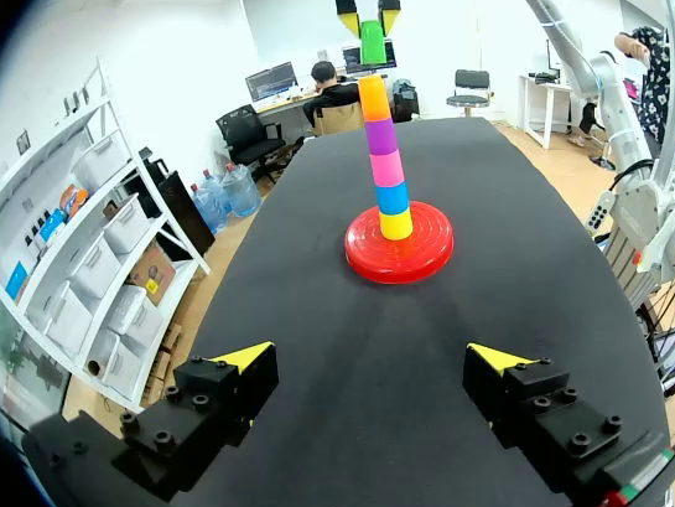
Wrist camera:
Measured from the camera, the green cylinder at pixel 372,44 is 21.4 cm away.
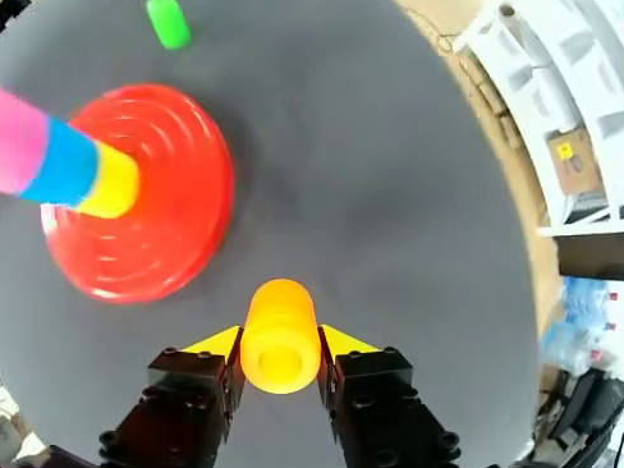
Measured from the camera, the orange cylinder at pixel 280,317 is 9.7 cm away.
